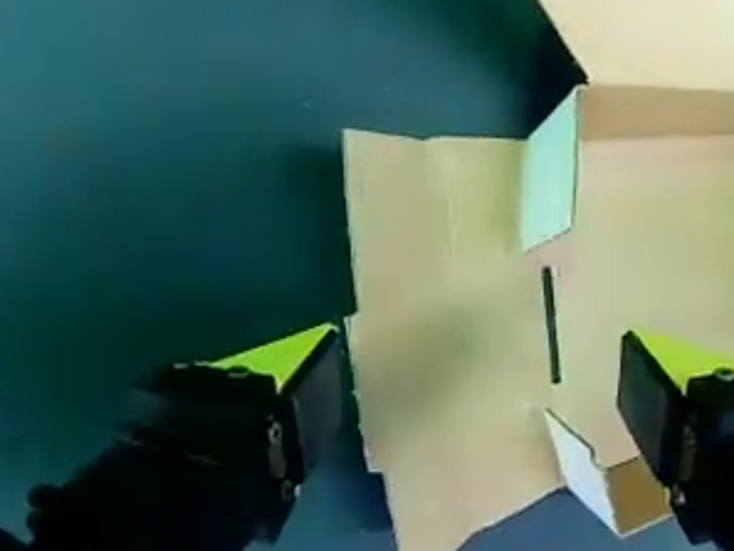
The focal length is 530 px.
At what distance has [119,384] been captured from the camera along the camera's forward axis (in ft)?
0.527

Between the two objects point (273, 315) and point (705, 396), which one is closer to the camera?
point (705, 396)

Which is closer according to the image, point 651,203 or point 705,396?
point 705,396

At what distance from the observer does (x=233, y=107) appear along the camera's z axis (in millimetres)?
159

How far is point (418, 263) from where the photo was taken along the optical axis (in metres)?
0.168

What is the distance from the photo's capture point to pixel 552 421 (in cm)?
17.6

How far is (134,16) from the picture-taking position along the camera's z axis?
5.94 inches

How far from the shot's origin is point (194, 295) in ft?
0.532

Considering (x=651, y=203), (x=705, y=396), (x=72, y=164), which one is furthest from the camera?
(x=651, y=203)

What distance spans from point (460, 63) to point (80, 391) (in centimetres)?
17.7

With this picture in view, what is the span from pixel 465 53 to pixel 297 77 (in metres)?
0.059

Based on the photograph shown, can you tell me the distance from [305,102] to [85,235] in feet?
0.285

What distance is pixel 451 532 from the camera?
178 millimetres

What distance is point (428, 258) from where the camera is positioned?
0.553ft

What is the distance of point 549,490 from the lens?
0.183 m

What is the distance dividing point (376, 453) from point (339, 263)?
0.214 feet

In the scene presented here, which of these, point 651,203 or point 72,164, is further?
point 651,203

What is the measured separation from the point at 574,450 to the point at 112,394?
154 millimetres

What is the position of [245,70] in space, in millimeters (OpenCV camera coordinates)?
(-42, -64, 158)

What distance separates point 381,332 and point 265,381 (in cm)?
8.3

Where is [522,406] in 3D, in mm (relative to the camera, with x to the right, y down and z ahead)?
(53, 49, 178)

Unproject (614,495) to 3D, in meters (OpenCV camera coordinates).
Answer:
(0.087, 0.090, 0.173)

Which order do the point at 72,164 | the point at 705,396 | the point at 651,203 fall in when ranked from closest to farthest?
1. the point at 705,396
2. the point at 72,164
3. the point at 651,203
